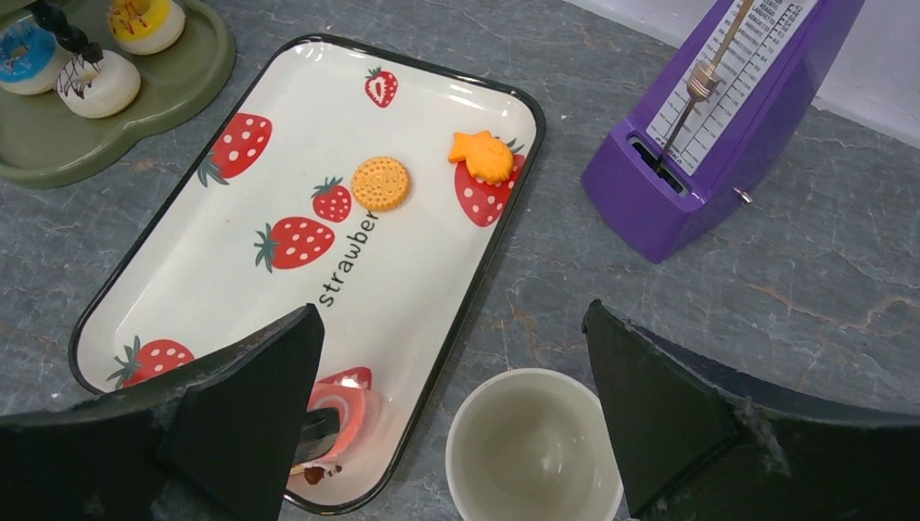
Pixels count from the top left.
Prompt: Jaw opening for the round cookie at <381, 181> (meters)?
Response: 0.048 m

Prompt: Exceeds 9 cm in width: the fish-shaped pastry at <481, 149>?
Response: no

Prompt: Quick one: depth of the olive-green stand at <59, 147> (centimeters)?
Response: 42.0 cm

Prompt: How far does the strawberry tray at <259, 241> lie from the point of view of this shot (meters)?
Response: 0.377 m

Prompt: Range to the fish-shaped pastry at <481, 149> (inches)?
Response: 14.8 in

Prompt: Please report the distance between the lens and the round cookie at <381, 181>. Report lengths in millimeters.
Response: 378 mm

